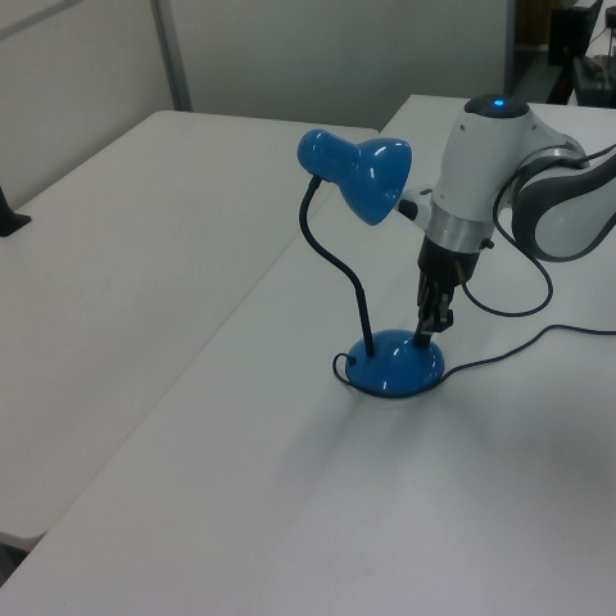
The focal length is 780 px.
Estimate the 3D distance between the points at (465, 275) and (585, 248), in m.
0.183
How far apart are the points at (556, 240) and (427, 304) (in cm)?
24.2
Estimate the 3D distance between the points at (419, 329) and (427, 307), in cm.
4.5
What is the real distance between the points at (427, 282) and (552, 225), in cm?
25.0
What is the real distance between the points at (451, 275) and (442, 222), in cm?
7.5
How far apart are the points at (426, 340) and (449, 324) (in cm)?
8.6
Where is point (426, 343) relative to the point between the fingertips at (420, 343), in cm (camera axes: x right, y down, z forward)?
0.8, -0.1, -1.8
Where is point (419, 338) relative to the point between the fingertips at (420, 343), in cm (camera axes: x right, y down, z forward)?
-0.3, -0.8, -1.8
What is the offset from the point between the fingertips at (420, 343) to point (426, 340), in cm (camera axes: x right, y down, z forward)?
0.7, -0.4, -2.1
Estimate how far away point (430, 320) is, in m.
1.003
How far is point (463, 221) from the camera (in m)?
0.917
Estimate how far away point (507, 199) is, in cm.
92.6
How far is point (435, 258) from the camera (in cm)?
96.7
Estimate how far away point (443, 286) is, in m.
0.984
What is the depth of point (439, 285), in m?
0.984
